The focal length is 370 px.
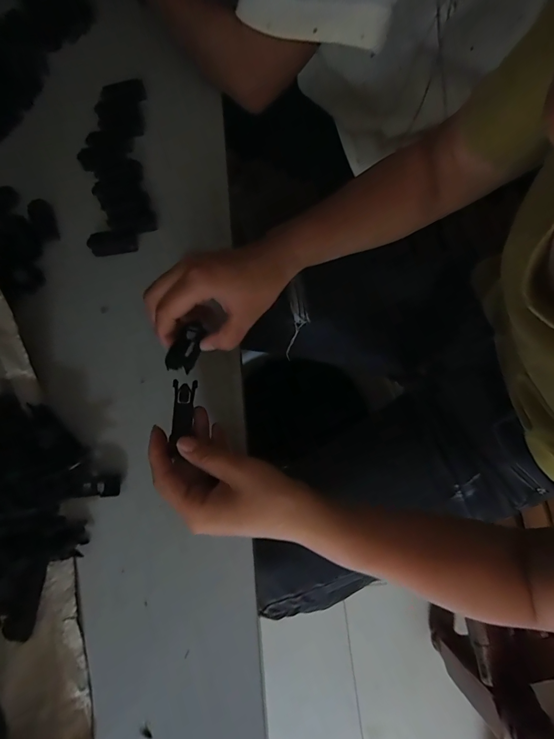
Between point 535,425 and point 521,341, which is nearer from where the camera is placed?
point 521,341

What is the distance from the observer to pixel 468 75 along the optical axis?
0.421m

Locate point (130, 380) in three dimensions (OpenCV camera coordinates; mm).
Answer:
(-144, 11, 365)

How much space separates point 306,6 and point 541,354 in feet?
1.175

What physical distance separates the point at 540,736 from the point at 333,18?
77.6cm

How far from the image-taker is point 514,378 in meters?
0.335

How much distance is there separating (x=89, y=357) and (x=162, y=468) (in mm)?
170

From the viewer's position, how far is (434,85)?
437 mm

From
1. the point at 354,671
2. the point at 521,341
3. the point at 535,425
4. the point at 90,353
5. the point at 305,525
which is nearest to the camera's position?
the point at 305,525

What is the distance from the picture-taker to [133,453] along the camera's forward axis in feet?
1.145

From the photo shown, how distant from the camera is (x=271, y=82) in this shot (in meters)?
0.406

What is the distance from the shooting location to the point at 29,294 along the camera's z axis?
15.58 inches

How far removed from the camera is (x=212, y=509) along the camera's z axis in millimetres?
249

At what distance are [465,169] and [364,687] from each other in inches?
40.11

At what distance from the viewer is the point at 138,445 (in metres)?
0.351

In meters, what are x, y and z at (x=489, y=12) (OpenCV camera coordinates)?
(0.212, -0.356, 0.372)

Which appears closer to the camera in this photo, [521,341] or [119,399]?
[521,341]

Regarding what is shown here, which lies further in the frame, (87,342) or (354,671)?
(354,671)

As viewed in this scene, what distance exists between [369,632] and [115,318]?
0.948 m

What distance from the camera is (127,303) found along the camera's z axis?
388 mm

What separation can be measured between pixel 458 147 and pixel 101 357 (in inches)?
14.51

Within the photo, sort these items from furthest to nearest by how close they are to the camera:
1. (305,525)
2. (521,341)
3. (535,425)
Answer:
(535,425), (521,341), (305,525)

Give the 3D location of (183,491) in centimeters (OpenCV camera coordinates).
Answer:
(-6.6, 8.6, 26.1)
